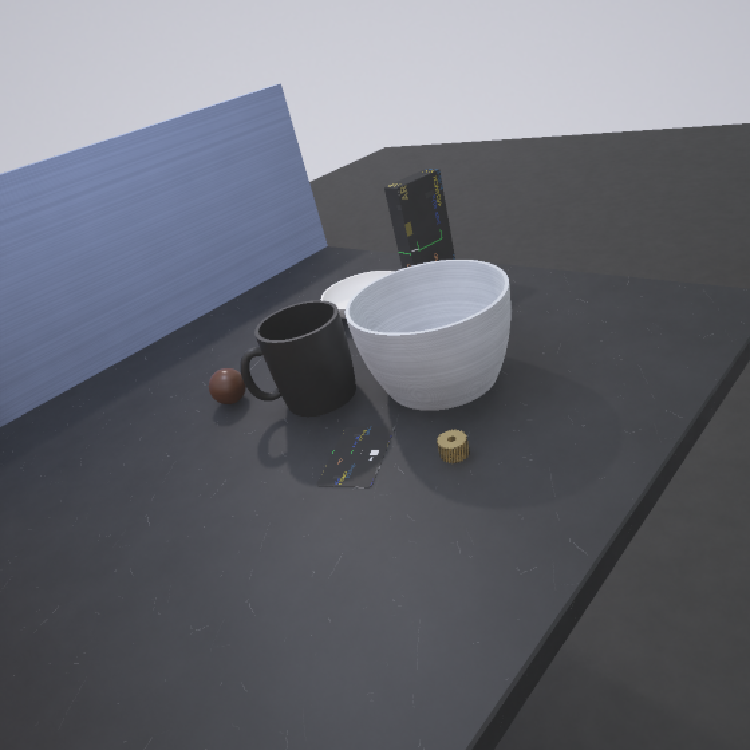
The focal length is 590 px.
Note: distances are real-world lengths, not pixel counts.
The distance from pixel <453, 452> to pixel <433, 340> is 3.9 in.
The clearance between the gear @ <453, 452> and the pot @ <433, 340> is 1.8 in.
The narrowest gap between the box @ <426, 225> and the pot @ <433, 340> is 5.8 in.
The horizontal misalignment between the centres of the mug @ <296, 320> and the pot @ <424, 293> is 5.4 in.
